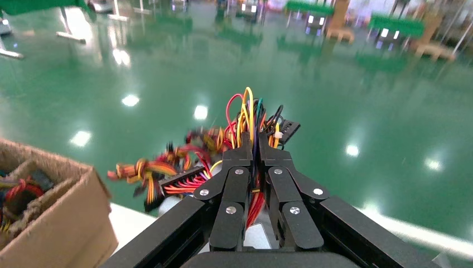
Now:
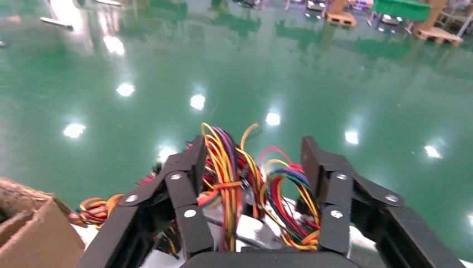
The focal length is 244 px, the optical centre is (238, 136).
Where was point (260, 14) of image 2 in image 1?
[262, 29]
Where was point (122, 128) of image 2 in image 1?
[130, 134]
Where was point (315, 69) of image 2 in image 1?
[314, 82]
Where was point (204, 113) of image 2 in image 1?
[206, 121]
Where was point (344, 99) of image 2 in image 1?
[341, 110]
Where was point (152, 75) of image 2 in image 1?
[159, 85]
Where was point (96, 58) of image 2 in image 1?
[104, 70]
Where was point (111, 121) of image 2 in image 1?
[120, 127]
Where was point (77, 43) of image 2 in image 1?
[87, 56]
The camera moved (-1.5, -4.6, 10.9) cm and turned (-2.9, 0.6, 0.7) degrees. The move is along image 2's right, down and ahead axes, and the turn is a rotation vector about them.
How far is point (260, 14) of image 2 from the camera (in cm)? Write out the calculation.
Match in image 1: (262, 29)
Lens distortion: small
With the camera's turn undone = (262, 29) rotated by (2.9, -0.6, -0.7) degrees = (259, 14)
Parallax in x = 259 - 260 = -1 px, too small to triangulate
Depth by eye ~ 473.2 cm
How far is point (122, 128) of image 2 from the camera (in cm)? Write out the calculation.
Match in image 1: (130, 134)
Lens distortion: small
With the camera's turn undone = (130, 134) rotated by (2.9, -0.6, -0.7) degrees = (127, 123)
Parallax in x = 127 - 122 = 5 px, too small to triangulate
Depth by eye ~ 183.2 cm
